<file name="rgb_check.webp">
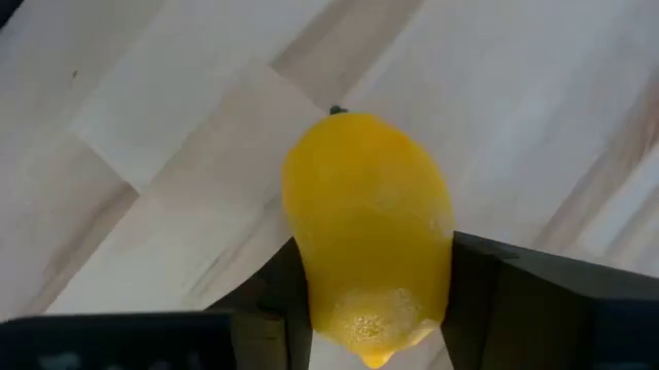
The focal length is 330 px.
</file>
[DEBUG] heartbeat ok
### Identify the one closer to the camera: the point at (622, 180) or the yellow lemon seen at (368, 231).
the yellow lemon seen at (368, 231)

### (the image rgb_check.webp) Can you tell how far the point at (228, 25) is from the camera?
about 4.9 inches

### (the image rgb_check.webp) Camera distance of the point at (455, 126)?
about 4.5 inches

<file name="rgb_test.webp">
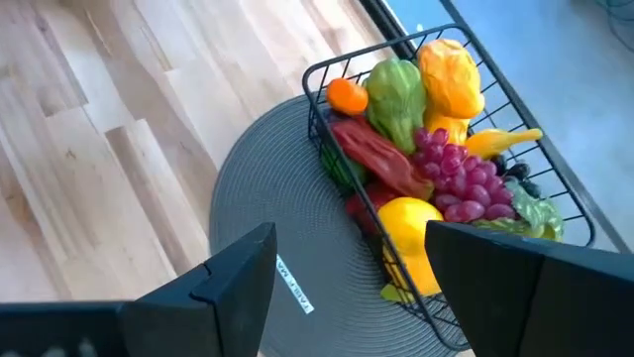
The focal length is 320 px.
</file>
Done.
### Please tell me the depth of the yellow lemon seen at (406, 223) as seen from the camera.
about 11.4 inches

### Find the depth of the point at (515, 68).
about 73.0 inches

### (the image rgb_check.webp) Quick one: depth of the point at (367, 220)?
about 3.2 inches

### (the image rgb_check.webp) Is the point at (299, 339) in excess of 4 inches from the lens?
no

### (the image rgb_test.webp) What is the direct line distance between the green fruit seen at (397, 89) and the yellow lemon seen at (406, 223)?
about 5.2 inches

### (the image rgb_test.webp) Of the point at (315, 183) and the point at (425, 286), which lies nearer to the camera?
the point at (425, 286)

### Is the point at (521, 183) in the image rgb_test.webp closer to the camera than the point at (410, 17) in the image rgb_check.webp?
no

